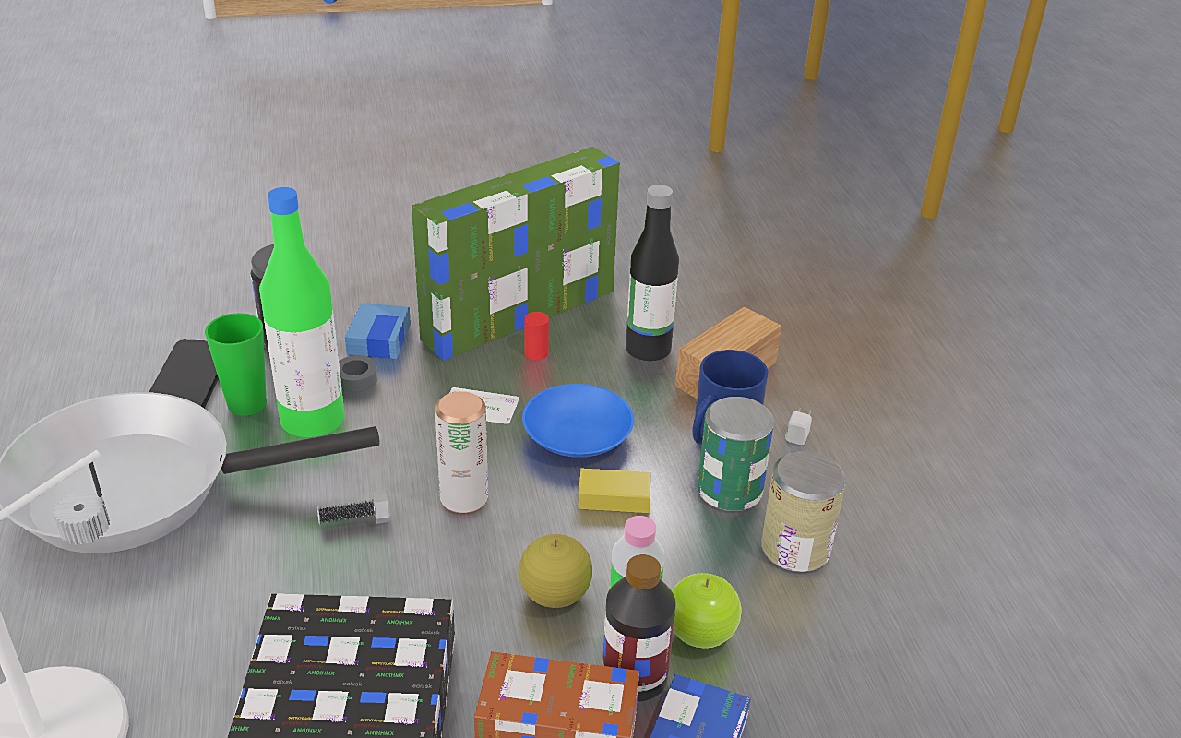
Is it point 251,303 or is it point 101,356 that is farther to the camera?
point 251,303

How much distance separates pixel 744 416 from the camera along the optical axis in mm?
1303

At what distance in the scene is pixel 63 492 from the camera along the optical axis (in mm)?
1329

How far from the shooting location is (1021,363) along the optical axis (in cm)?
158.7

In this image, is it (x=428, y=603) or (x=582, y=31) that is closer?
(x=428, y=603)

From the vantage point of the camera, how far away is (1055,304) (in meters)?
1.704

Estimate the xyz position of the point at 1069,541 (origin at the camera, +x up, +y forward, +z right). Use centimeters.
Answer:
(-18.8, 132.3, 52.3)

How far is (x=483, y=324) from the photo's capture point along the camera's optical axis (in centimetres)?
156.4

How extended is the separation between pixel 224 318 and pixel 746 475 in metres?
0.634

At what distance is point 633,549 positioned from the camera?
3.788 ft

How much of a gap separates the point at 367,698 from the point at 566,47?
1.639 meters

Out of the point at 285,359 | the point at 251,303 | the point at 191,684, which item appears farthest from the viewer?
the point at 251,303

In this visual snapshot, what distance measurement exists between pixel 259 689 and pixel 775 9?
6.547ft

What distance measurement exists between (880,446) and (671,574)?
338mm

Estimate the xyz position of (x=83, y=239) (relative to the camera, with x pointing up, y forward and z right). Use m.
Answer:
(0.188, 1.762, -0.737)

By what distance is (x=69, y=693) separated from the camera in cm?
110.3

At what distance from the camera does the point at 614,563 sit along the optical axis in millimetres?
1170

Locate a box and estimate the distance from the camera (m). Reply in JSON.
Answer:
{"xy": [377, 330], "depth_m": 1.550}
